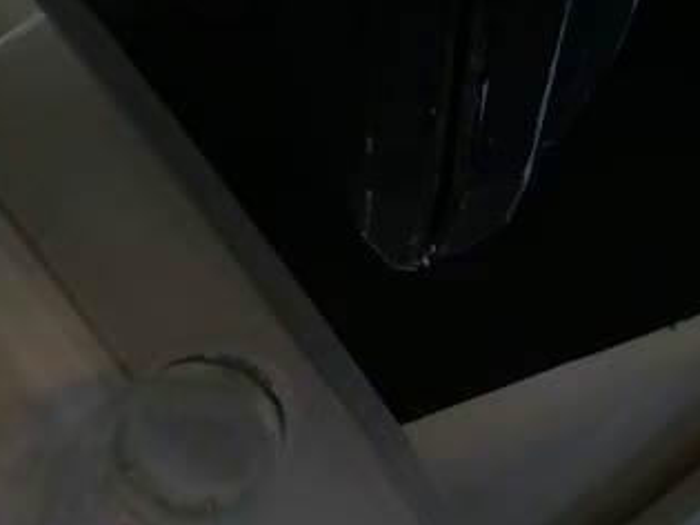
From where this photo was taken, how far away is pixel (443,401)? 0.682 m.
From where this photo was taken, how far away is pixel (532,94)? 0.075 m.
From where this photo was taken, how far away is pixel (590,466)? 0.681 m.
From where this photo was taken, how far away is pixel (396,56)? 0.073 m.
From where this photo was taken, how far away is pixel (452,12)? 0.070 m.
From where this photo was taken, how far away is pixel (610,30)? 0.072 m.
